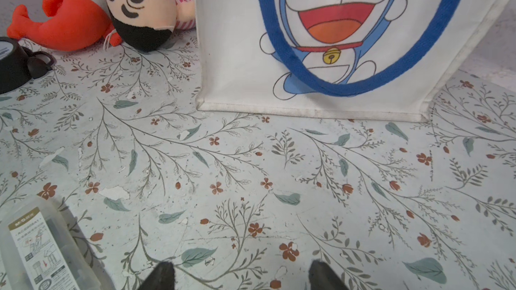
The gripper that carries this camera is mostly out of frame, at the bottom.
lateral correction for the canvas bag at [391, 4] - Right.
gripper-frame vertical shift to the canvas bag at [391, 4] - Up 3.9 inches.
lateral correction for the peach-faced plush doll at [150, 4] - Left.
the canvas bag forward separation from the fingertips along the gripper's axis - 8.4 inches.
